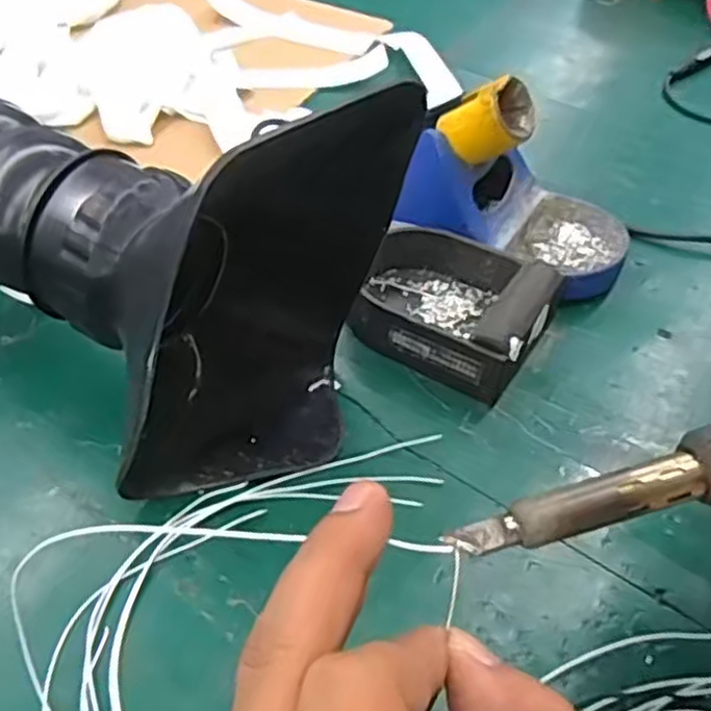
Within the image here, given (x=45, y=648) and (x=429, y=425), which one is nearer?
(x=45, y=648)

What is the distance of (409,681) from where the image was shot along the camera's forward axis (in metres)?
0.151

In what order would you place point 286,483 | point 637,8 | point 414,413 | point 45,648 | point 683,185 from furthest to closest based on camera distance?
point 637,8 > point 683,185 > point 414,413 > point 286,483 > point 45,648

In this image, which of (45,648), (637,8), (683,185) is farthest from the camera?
(637,8)

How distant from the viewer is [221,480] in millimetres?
334

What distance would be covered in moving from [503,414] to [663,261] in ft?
0.515

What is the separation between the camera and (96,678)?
10.74 inches

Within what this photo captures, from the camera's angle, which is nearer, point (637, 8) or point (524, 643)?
point (524, 643)

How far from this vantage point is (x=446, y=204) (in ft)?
1.415

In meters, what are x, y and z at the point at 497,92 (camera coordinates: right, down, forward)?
(0.070, -0.134, 0.411)

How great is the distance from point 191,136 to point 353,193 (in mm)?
225

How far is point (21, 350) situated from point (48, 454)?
2.80 inches

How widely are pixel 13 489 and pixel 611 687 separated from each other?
0.263 m

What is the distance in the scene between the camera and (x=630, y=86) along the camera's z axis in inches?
23.16

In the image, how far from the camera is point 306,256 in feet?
1.135

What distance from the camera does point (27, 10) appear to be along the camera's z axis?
603mm

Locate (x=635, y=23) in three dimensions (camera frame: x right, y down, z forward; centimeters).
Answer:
(22.4, -26.9, 67.2)

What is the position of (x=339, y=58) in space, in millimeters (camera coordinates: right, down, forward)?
(-16, -225, 597)

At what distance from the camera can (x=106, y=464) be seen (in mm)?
339

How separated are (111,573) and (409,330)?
0.180 m

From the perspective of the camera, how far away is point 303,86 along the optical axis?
572 mm

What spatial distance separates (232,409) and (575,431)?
162 mm

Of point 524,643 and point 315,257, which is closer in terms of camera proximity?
point 524,643
